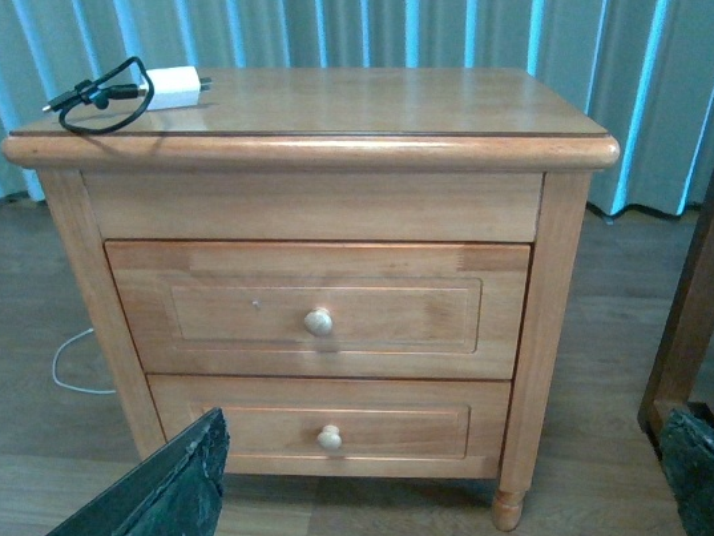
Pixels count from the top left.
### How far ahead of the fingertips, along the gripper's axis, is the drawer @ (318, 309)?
Looks like 0.340 m.

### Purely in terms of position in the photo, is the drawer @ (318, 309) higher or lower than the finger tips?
The drawer @ (318, 309) is higher in the photo.

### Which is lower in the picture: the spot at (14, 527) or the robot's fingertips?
The spot at (14, 527) is lower in the picture.

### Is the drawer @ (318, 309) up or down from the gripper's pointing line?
Move the gripper down.

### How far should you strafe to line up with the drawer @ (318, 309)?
Approximately 0.075 m left.

